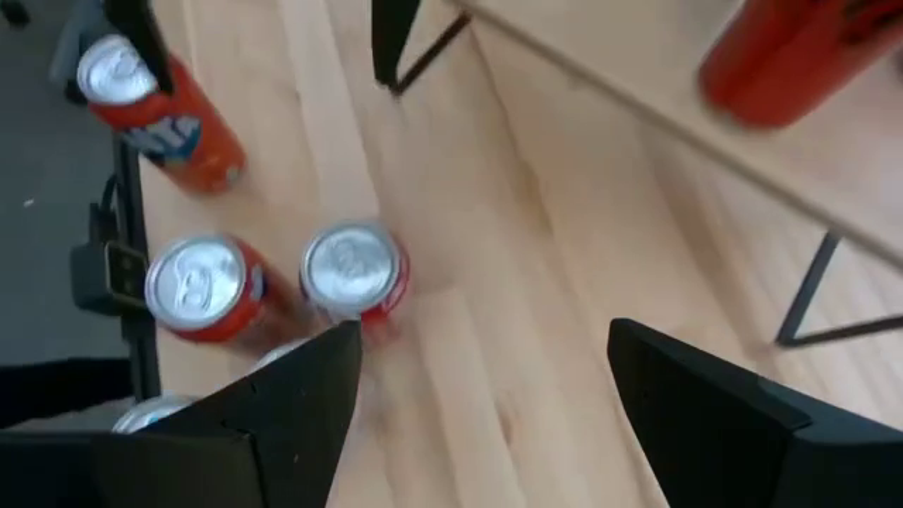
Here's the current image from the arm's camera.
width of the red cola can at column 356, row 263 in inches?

2.4 inches

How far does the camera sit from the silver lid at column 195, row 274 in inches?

10.0 inches

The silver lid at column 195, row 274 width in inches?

2.1 inches

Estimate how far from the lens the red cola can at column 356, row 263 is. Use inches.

10.2 inches

